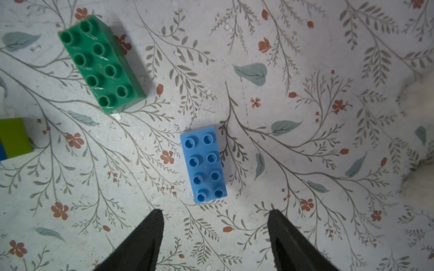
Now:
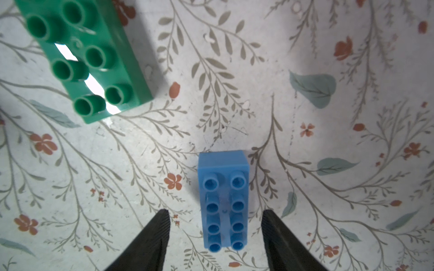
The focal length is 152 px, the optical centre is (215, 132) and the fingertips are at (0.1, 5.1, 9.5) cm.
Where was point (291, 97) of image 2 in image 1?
[238, 81]
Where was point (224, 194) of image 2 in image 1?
[200, 151]
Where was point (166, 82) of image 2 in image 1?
[154, 85]
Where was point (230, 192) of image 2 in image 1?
[204, 148]
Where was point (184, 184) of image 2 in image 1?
[175, 158]
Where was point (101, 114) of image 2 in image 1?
[114, 108]
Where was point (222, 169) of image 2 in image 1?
[196, 133]
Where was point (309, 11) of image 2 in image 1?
[235, 27]
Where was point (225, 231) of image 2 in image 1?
[207, 183]
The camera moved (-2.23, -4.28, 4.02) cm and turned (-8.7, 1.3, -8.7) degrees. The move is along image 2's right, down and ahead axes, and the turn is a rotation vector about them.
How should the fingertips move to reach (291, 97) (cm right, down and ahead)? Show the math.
Same point in image 1: (238, 81)
Lens distortion: small
Corrected for the turn = (238, 81) rotated by (8.7, -1.3, 8.7) degrees = (246, 58)
Shift in x = 246 - 291 = -45 px
Pixels from centre = 246 - 215 = 31 px
Depth = (focal length * move right - pixels from centre * move ahead) / shift = (152 * (-2.23) - 31 * 4.02) / (-45) = (-338.96 - 124.62) / (-45) = -463.58 / (-45) = 10.3 cm
Right of the camera ~ 5.2 cm
Down from the camera ~ -2.2 cm
From the fingertips = (right, down, depth) - fingertips = (5.2, -2.2, 10.3) - (0.1, 5.1, 9.5) = (5.1, -7.3, 0.8) cm
Would the fingertips close on that exact spot? no
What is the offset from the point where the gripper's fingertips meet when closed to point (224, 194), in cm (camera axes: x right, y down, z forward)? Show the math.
Same point in image 1: (200, 151)
Lens distortion: small
Corrected for the turn = (200, 151) rotated by (8.7, -1.3, 8.7) degrees = (196, 125)
Shift in y = 125 - 194 = -69 px
Pixels from centre = 125 - 132 = -7 px
Depth = (focal length * move down - pixels from centre * move ahead) / shift = (152 * (-4.28) - (-7) * 4.02) / (-69) = (-650.56 - (-28.14)) / (-69) = -622.42 / (-69) = 9.0 cm
Right of the camera ~ 0.5 cm
Down from the camera ~ 3.4 cm
From the fingertips = (right, down, depth) - fingertips = (0.5, 3.4, 9.0) - (0.1, 5.1, 9.5) = (0.4, -1.7, -0.5) cm
Would the fingertips close on that exact spot? maybe
